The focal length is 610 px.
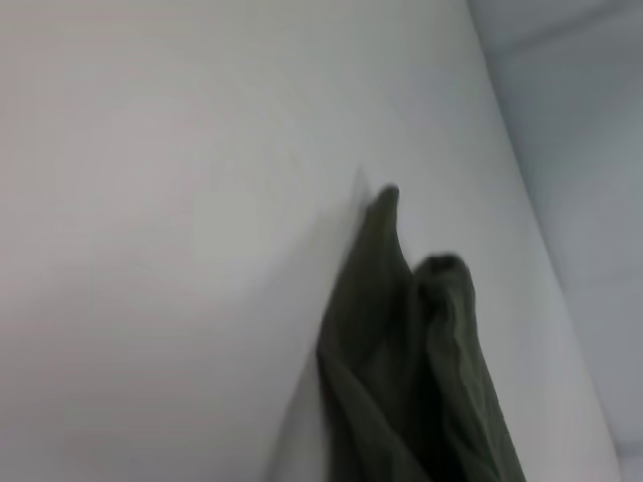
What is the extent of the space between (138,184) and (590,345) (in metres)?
1.041

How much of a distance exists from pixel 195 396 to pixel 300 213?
0.332ft

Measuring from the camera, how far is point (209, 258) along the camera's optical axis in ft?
0.593

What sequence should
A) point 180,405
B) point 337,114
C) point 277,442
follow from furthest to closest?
1. point 337,114
2. point 277,442
3. point 180,405

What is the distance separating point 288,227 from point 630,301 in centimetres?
92.2

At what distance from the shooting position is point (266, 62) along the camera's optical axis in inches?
9.80

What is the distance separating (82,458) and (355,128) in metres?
0.238

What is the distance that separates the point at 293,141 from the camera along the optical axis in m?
0.254

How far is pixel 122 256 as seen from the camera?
0.150 meters

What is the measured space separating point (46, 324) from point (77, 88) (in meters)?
0.060

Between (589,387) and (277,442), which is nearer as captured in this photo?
(277,442)

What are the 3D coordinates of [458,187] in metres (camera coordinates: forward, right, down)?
(0.520, 0.122, -0.049)

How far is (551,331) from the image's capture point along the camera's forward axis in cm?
77.7

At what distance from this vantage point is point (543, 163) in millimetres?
910

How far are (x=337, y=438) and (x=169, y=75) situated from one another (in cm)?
13.8

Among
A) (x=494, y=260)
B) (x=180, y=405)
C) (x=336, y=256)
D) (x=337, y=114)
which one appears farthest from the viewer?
(x=494, y=260)

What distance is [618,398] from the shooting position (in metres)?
1.090

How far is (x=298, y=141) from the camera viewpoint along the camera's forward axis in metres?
0.259

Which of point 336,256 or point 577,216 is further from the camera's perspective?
point 577,216

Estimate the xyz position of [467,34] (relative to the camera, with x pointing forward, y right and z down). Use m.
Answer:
(0.793, 0.197, -0.271)

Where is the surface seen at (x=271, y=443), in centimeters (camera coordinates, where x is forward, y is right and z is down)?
(18.6, -1.3, 6.0)

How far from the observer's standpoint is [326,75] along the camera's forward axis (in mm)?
306

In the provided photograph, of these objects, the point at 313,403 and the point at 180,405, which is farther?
the point at 313,403
